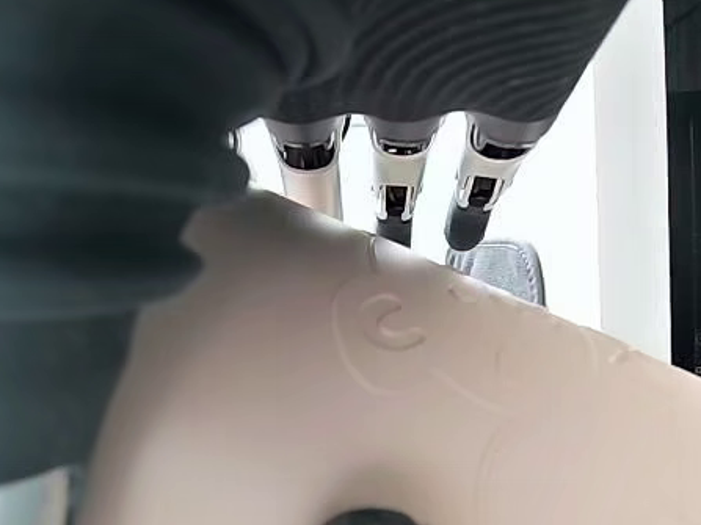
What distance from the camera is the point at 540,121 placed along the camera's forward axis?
0.102m

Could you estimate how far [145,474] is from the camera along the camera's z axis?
71 mm

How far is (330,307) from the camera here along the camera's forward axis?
9.0cm

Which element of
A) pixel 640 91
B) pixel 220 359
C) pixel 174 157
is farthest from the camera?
pixel 640 91

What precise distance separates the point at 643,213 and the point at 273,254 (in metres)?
0.274

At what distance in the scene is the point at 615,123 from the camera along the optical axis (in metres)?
0.293

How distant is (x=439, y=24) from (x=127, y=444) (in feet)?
0.243

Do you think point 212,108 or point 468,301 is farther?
point 468,301

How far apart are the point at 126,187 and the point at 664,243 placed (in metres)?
0.319

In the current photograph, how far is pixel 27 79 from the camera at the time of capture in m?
0.045

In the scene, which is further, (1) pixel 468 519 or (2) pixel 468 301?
(2) pixel 468 301

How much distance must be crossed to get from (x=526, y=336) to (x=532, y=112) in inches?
1.64

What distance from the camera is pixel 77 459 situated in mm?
62

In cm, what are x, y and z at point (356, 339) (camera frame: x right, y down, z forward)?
(0.1, 1.4, 8.8)

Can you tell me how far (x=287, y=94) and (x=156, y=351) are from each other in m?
0.046

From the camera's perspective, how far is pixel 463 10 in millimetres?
67

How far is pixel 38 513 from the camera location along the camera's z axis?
0.059 meters

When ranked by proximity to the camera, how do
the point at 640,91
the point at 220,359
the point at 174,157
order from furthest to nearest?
the point at 640,91 > the point at 220,359 > the point at 174,157

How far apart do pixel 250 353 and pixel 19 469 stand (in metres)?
0.036

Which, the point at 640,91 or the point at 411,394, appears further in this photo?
the point at 640,91

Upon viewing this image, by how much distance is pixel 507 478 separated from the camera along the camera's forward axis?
0.078 m

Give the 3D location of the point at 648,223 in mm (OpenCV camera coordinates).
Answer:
(174, -22, 294)

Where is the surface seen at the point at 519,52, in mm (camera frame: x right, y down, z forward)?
(25, -30, 76)
